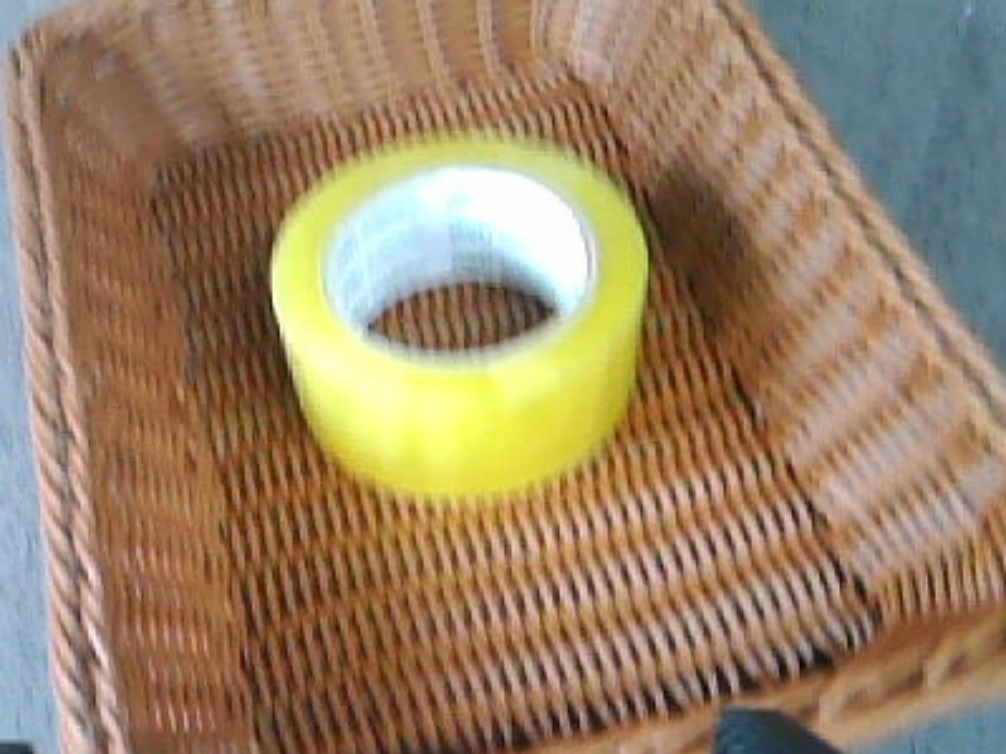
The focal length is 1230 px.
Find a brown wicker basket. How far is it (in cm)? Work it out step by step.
Position in the image: (321, 677)
Opposite edges: (41, 478), (913, 256)
Apparent size = sqrt((913 - 41)^2 + (478 - 256)^2) = 900 px
Real size ≈ 24.1 cm
Depth = focal length * real size / apparent size = 1230 * 24.1 / 900 = 32.9 cm
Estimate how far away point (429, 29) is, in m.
0.467
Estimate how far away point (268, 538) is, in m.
0.374
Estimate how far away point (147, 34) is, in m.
0.448
